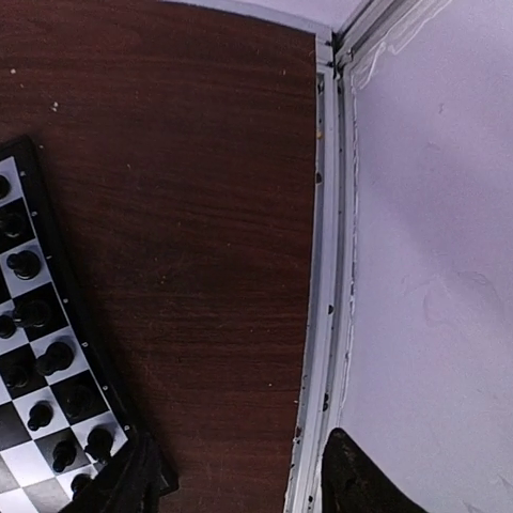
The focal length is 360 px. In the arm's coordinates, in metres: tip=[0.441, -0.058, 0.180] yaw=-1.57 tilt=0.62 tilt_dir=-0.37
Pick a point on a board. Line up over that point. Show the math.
Board: pixel (13, 478)
Going straight down, the gripper lands at: (181, 366)
Gap right in the picture ~ -0.131 m
Gap up in the picture ~ -0.088 m
Picture right, in the arm's axes = (cos(yaw), sin(yaw)) = (cos(-1.57), sin(-1.57)) = (0.001, -1.000)
Picture up, in the arm's axes = (-sin(yaw), cos(yaw)) = (1.000, 0.001)
Move = gap right * picture right + gap up * picture up = -0.131 * (0.001, -1.000) + (-0.088) * (1.000, 0.001) = (-0.088, 0.131) m
Target = tip + move = (0.441, -0.058) + (-0.088, 0.131) = (0.353, 0.073) m
Length of the move = sqrt((-0.088)**2 + 0.131**2) = 0.158 m
Lined up before the move (within 0.02 m)? 0.158 >= 0.02, so no
